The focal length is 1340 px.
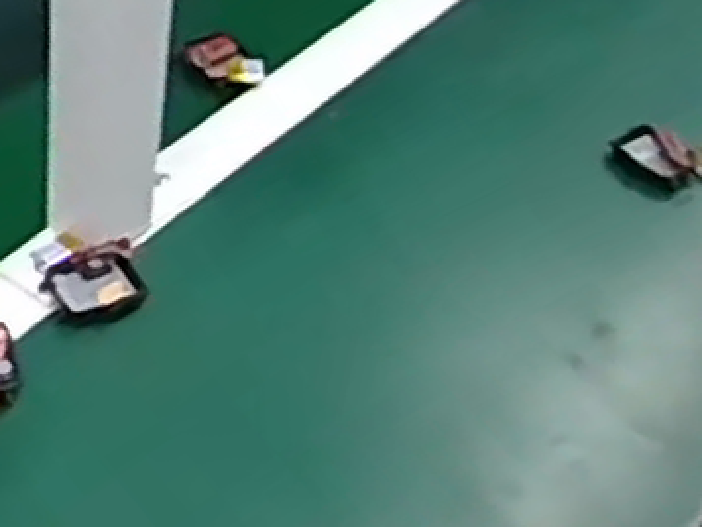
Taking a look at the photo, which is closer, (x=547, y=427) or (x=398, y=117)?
(x=547, y=427)

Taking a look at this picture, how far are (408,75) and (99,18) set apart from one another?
270mm

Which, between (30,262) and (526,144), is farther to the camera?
(526,144)

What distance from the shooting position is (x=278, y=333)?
638 millimetres

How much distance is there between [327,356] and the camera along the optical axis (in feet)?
2.060

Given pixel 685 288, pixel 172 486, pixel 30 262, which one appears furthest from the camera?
pixel 685 288

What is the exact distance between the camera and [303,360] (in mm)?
624

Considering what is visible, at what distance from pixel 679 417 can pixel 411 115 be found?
0.763 ft

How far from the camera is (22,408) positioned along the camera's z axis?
587mm

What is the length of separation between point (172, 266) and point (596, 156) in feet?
0.885

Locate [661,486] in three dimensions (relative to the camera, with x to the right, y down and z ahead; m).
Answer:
(0.139, 0.100, 0.627)

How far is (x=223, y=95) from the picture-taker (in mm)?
779

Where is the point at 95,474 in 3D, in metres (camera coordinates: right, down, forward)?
(-0.110, 0.091, 0.576)

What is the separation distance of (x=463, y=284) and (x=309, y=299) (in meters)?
0.080

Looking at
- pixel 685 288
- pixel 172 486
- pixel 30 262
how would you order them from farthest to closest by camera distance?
pixel 685 288 → pixel 30 262 → pixel 172 486

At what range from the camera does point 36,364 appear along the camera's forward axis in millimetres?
605

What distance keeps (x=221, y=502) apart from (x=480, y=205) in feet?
0.779

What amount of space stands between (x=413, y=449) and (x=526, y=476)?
50 mm

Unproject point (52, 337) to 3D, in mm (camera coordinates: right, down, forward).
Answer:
(-140, 35, 621)

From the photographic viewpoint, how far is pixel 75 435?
584 mm

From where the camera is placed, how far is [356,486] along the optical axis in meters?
0.588

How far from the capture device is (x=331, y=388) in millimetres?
619

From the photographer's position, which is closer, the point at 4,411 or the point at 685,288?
the point at 4,411
